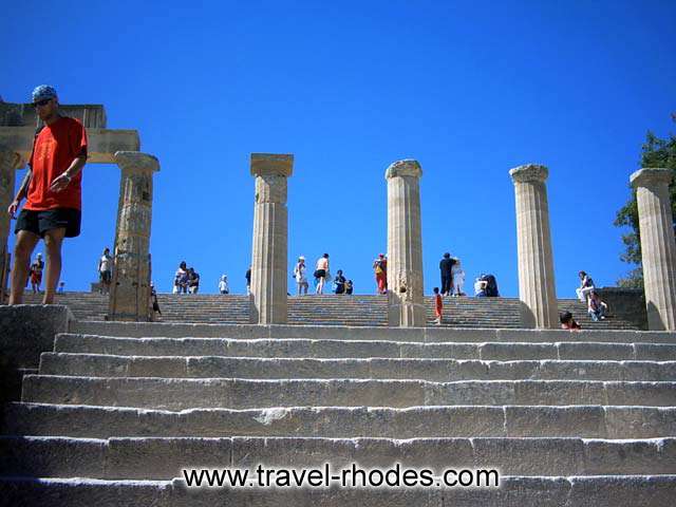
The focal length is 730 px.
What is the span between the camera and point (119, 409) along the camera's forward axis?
6418 mm

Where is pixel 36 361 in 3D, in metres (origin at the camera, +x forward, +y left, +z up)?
(7.39, 3.06, -1.10)

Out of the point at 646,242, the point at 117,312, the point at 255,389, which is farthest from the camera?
the point at 646,242

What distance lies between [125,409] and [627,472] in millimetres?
4426

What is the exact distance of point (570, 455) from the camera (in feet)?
20.5

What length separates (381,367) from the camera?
7840 mm

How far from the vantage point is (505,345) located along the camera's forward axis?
880 cm

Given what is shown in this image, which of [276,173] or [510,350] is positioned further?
[276,173]

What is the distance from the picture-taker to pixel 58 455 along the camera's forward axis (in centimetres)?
585

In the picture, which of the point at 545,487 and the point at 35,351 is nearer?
the point at 545,487

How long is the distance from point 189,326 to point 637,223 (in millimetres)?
22287

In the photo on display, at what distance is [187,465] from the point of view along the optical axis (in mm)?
5883

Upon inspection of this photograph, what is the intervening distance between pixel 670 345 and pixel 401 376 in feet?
12.9

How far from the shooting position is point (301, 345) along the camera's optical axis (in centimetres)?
834

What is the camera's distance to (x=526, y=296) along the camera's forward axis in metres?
15.9

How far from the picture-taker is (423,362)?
26.1 ft

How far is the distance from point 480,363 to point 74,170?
193 inches

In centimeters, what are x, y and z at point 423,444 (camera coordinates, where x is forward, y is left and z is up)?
(615, -72, -161)

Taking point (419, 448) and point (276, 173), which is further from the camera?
point (276, 173)

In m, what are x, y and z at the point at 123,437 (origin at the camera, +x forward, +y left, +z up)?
(6.00, 1.77, -1.52)

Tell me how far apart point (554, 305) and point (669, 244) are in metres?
3.22

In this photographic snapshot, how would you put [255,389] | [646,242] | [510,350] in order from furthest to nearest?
[646,242] → [510,350] → [255,389]

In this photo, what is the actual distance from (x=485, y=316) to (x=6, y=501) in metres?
16.4
